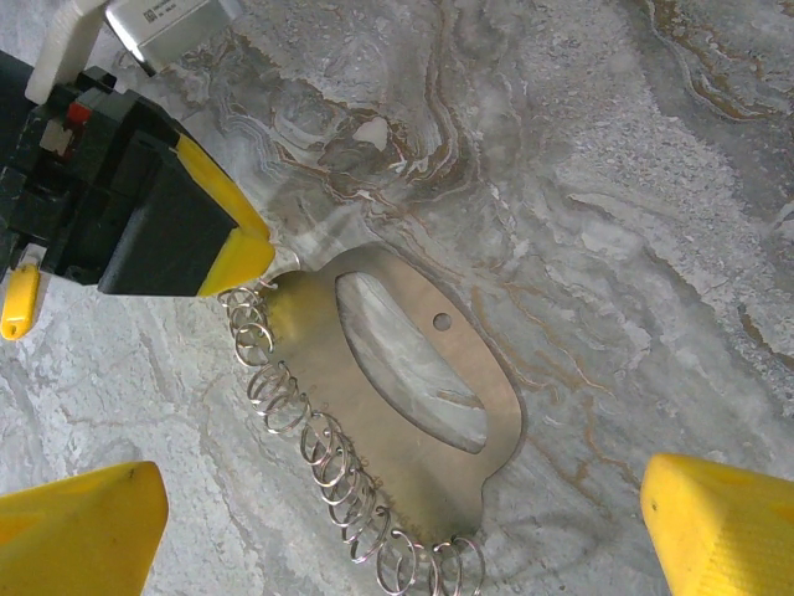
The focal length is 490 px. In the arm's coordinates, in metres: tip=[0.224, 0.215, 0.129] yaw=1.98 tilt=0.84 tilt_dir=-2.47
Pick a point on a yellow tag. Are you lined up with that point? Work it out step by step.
Yellow tag: at (22, 284)
Spot straight below the gripper: (483, 480)
Offset right in the picture ≈ -0.274 m
Offset up in the picture ≈ 0.119 m
Picture right, in the arm's axes = (cos(yaw), sin(yaw)) = (cos(1.98), sin(1.98)) = (-0.398, 0.917)
Picture up, in the arm's axes = (-sin(yaw), cos(yaw)) = (-0.917, -0.398)
Move = offset right × picture right + offset up × picture up = -0.274 × (-0.398, 0.917) + 0.119 × (-0.917, -0.398) = (0.000, -0.299) m
Target = tip + move = (0.224, 0.215) + (0.000, -0.299) = (0.224, -0.084) m
Distance to move = √(0.000² + (-0.299)²) = 0.299 m
Lined up (within 0.02 m)? 0.299 ≥ 0.02, so no
